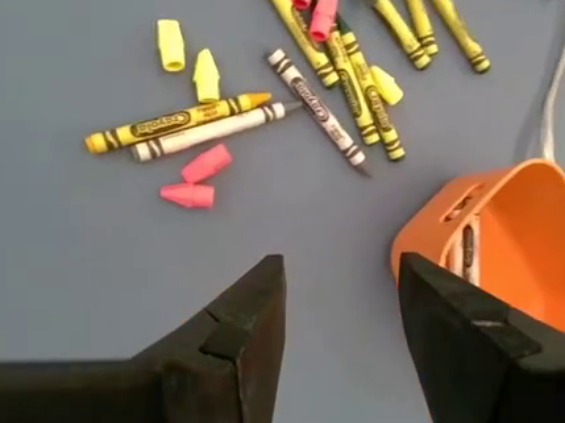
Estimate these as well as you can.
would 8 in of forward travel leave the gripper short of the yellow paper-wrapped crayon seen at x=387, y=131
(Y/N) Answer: N
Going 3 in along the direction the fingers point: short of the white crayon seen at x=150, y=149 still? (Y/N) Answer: Y
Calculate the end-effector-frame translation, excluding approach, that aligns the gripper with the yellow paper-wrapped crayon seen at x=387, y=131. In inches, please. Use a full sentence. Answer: The lateral and vertical move bringing the gripper in line with the yellow paper-wrapped crayon seen at x=387, y=131 is 1.5 in right and 0.4 in up.
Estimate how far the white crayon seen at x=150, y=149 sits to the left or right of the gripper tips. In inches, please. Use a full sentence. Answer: Measured left/right from the fingertips, the white crayon seen at x=150, y=149 sits 3.2 in left.
